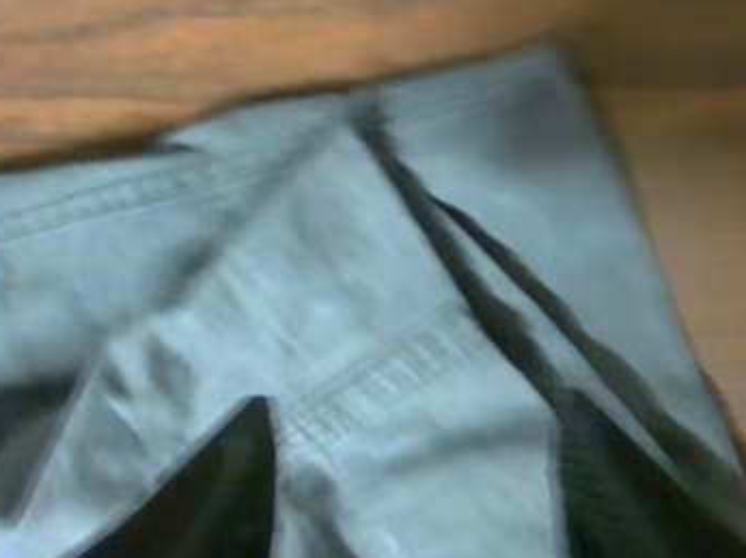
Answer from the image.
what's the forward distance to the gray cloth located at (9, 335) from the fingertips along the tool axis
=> ~10.6cm
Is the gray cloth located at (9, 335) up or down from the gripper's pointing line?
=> down
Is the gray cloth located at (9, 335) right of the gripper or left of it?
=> left
